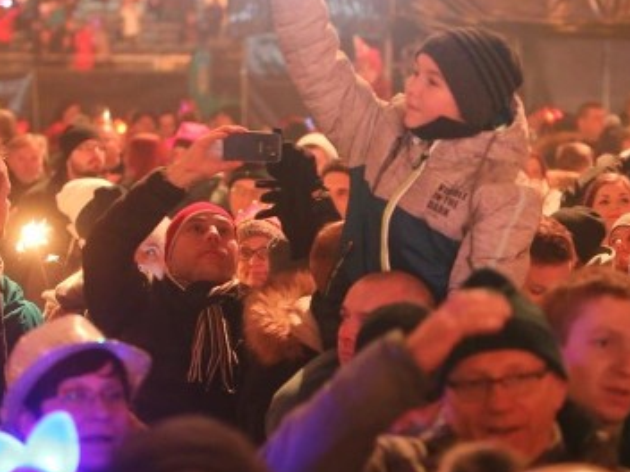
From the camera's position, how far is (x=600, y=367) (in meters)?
4.58

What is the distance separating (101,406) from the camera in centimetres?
479

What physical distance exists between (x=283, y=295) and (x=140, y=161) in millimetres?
4756

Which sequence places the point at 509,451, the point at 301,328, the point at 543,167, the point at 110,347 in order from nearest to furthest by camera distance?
1. the point at 509,451
2. the point at 110,347
3. the point at 301,328
4. the point at 543,167

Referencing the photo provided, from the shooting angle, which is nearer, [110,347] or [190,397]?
[110,347]

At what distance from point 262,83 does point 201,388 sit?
14295 millimetres

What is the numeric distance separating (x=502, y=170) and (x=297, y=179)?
1.63 meters

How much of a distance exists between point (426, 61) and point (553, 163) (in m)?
7.84

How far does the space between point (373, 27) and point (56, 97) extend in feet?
10.7

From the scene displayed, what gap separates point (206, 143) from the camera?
5831 mm

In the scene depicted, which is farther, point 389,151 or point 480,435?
point 389,151

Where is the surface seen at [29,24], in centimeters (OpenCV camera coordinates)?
(-340, -253, 2531)

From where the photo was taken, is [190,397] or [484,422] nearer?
[484,422]

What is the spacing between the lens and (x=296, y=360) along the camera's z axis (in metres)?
6.02

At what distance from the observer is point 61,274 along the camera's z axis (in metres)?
9.59

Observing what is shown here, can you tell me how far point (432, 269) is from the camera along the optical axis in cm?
560

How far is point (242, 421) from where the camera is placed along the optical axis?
242 inches

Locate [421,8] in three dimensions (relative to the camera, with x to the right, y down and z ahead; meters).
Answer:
(0.86, -1.84, 16.94)

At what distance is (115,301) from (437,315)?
8.65ft

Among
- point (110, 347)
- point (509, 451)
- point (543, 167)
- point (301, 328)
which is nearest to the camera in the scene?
point (509, 451)

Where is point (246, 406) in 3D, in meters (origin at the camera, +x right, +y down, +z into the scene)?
(-0.20, 0.49, 6.12)

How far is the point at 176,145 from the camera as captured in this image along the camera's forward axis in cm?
1182

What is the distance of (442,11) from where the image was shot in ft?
55.9
